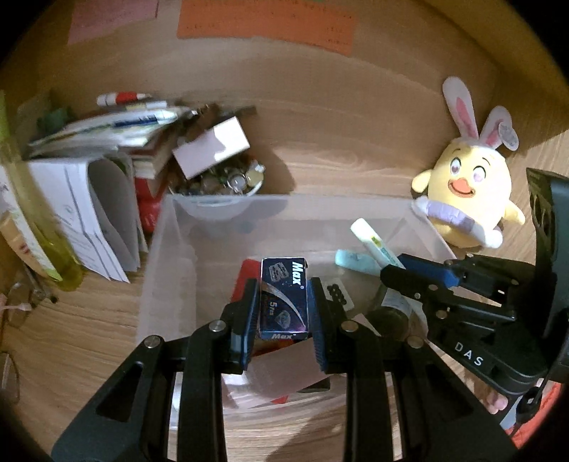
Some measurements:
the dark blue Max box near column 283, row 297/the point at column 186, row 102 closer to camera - The dark blue Max box near column 283, row 297.
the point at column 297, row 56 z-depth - 0.20 m.
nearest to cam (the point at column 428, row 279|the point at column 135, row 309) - The point at column 428, row 279.
